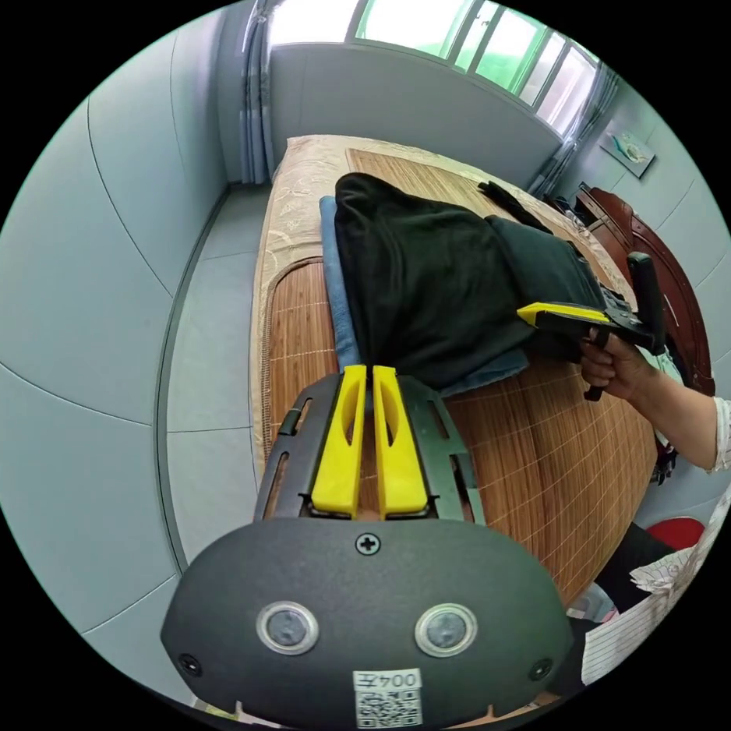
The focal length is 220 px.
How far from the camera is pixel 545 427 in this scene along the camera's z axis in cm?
29.9

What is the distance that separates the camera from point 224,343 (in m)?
0.881

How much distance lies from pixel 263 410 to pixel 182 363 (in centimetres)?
92.8

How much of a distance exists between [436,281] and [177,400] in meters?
1.056

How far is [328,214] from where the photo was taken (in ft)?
0.962

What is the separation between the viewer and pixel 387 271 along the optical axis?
23.8 centimetres

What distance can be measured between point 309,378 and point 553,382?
0.441 metres

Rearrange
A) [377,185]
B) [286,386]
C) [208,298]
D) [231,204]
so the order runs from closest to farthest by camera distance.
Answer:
[286,386]
[377,185]
[208,298]
[231,204]

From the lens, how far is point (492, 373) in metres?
0.257

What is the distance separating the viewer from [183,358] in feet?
2.655

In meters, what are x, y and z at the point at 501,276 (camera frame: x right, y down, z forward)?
(0.200, -0.133, 0.274)

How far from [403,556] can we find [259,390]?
0.228m

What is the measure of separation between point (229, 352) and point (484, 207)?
1172 mm

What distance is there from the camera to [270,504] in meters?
0.060

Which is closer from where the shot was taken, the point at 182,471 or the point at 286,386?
the point at 286,386

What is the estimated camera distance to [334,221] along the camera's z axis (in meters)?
0.280

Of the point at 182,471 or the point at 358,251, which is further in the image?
the point at 182,471

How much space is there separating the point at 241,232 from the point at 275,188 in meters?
1.052

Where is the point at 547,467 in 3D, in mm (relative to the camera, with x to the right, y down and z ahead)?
(311, 171, 272)

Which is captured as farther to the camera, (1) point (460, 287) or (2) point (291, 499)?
(1) point (460, 287)

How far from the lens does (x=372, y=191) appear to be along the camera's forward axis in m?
0.271

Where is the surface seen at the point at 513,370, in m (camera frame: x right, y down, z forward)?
(0.207, 0.006, 0.267)

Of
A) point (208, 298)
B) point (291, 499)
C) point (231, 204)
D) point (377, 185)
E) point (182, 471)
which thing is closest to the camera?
point (291, 499)
